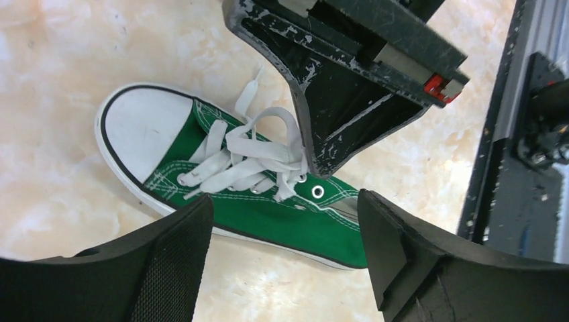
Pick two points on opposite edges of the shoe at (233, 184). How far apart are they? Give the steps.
Real span ≈ 9.2 cm
Edges: (219, 234), (252, 119)
Apparent span = √((252 - 219)² + (234 - 119)²) = 120 px
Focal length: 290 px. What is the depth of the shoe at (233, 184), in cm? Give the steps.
Distance = focal length · real span / apparent span = 290 · 9.2 / 120 = 22.2 cm
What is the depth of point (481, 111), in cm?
39.4
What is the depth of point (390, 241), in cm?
10.4
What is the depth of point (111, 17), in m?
0.246
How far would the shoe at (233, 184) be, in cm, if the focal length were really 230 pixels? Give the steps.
Distance = focal length · real span / apparent span = 230 · 9.2 / 120 = 17.6 cm
